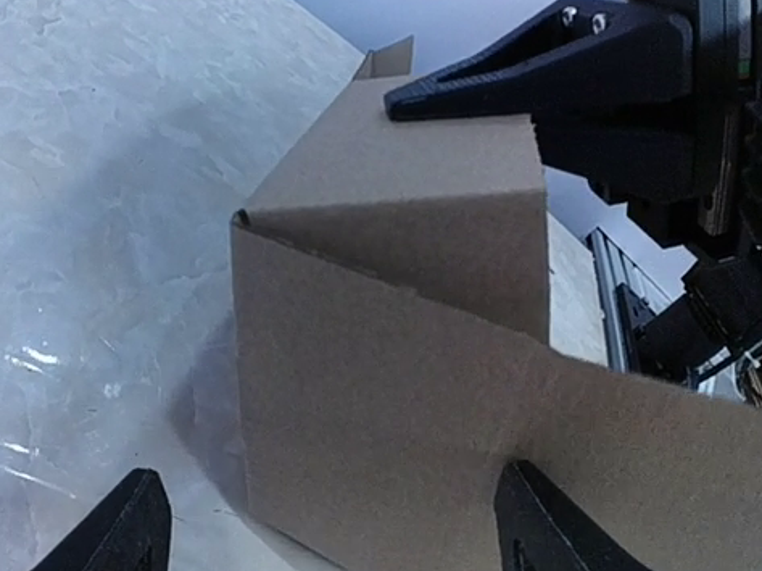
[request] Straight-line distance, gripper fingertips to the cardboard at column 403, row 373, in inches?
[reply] ~1 inch
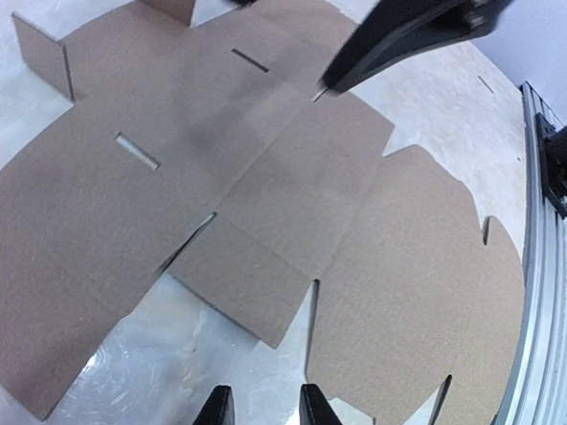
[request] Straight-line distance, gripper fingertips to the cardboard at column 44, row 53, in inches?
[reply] ~8 inches
